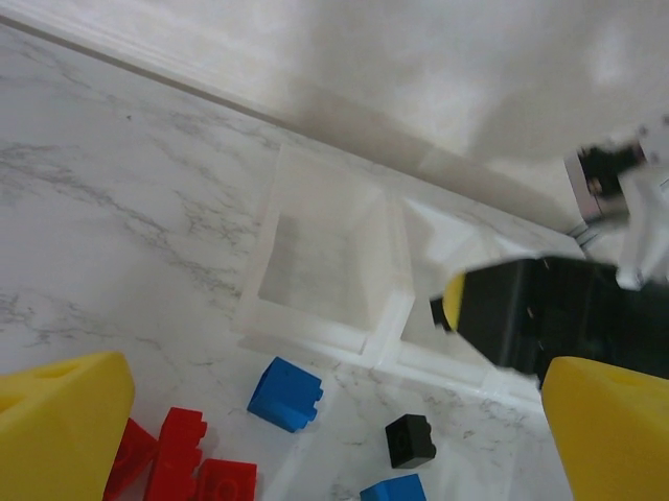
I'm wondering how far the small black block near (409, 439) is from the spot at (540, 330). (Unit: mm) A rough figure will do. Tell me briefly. About 156 mm apart.
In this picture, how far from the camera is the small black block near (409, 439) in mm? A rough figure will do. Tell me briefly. I'd say 304 mm.
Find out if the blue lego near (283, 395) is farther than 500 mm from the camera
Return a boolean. false
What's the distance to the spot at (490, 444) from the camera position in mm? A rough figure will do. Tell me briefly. I'd estimate 372 mm.
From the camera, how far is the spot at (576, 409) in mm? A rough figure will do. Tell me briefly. 86 mm from the camera.
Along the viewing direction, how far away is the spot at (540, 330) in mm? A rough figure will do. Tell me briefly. Approximately 196 mm.
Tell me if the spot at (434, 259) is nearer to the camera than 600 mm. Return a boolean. true
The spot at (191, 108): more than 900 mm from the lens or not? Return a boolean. false
